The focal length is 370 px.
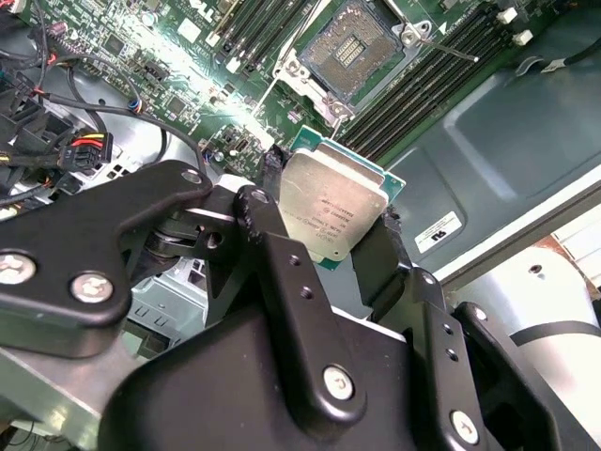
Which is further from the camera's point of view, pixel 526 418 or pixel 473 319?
pixel 473 319

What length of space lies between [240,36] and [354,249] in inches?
7.49

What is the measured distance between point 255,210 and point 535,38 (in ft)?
0.90

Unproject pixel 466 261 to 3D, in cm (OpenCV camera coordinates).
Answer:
(8.6, 2.0, 19.2)

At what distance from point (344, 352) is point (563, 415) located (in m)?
0.06

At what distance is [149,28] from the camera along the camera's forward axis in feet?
0.87

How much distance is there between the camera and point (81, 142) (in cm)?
26.2

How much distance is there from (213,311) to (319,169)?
0.06 metres

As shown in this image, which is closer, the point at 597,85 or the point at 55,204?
the point at 55,204

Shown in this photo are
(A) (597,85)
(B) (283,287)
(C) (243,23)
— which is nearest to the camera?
(B) (283,287)

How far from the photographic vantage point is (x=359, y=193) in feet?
0.46

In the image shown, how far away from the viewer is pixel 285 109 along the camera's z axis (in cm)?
29.7

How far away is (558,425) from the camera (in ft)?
0.28

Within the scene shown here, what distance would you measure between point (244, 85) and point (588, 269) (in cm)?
43.1

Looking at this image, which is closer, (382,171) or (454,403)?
(454,403)

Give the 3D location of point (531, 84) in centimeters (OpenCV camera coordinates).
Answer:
(15.6, -9.4, 24.7)

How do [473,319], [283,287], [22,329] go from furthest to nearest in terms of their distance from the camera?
[473,319] > [283,287] > [22,329]

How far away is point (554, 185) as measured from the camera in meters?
0.19

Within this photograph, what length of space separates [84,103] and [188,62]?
0.273 feet

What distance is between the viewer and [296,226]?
151 millimetres

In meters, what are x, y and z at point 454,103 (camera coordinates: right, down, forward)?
(0.122, -0.095, 0.292)

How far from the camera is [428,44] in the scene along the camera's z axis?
25.9 cm

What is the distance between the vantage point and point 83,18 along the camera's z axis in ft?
0.86
